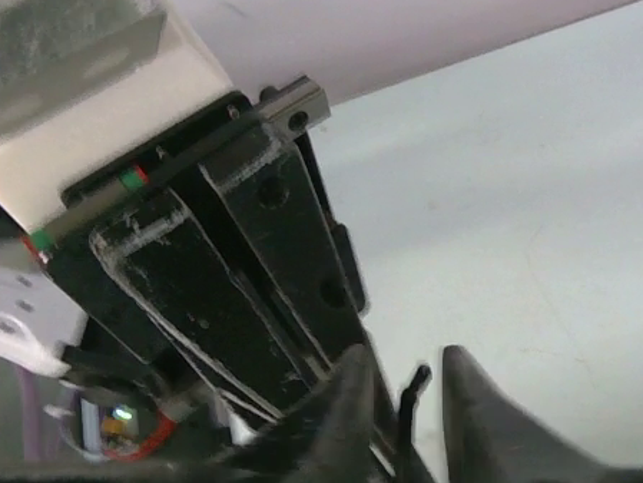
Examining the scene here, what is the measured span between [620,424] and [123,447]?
435mm

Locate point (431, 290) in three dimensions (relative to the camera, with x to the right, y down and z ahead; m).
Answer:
(0.104, 0.046, 0.569)

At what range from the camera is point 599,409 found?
0.475 m

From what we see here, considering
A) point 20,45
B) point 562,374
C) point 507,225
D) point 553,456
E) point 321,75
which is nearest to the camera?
point 553,456

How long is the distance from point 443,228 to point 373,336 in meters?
0.127

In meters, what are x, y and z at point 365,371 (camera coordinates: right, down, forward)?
(0.009, 0.026, 0.122)

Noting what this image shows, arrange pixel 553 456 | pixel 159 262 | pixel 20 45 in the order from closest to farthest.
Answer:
pixel 553 456 → pixel 20 45 → pixel 159 262

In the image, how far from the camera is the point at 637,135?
589 millimetres

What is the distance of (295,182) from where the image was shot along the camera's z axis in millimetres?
150

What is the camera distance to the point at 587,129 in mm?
607

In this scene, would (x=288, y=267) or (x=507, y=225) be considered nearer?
(x=288, y=267)

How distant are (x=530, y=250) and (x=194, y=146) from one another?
0.469m

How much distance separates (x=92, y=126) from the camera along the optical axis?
145mm

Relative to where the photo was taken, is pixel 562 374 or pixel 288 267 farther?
pixel 562 374

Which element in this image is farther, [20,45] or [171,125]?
[171,125]

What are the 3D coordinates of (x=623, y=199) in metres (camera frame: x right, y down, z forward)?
(0.288, -0.041, 0.559)

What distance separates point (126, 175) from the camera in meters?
0.150

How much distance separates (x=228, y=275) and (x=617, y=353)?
44.7 centimetres

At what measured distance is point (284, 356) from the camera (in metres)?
0.161

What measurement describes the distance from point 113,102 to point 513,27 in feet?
2.156

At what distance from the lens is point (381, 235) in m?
0.613

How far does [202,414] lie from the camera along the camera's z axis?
1.865 ft

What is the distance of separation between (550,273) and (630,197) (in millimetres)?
112
